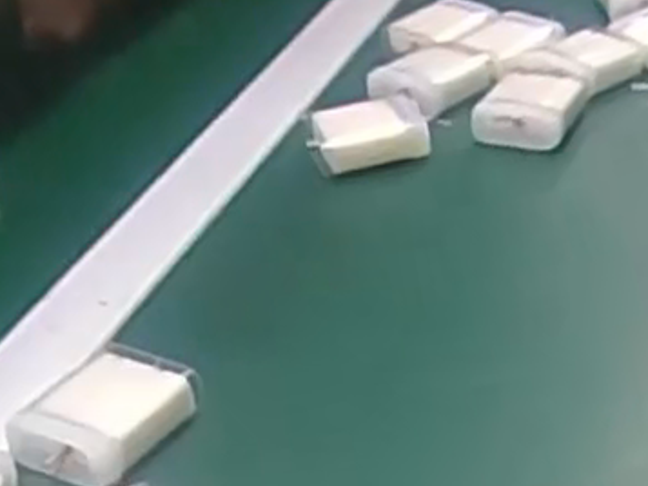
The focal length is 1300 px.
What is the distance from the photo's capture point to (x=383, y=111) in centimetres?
60.3

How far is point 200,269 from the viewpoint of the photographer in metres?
0.540

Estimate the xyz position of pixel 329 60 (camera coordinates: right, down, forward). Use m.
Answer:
(0.003, -0.104, 0.746)

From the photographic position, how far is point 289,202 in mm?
575

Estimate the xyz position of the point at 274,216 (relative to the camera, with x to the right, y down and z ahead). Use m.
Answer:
(-0.021, -0.011, 0.568)

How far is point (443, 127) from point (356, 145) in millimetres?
45

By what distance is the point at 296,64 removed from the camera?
71.3 cm

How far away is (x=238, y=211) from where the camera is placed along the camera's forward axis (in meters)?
0.565

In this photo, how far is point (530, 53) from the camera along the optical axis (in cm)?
64.0

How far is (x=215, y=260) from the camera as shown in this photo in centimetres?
54.4

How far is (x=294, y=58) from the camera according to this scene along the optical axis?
71.9 cm

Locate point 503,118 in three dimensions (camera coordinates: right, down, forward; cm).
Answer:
(8.2, -5.7, 59.0)

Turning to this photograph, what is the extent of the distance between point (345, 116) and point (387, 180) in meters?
0.036

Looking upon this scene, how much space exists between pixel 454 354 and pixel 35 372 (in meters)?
0.182

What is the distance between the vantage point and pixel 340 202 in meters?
0.584

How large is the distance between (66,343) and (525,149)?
227mm

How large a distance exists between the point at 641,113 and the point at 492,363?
0.470 ft

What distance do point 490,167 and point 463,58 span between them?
0.079 m
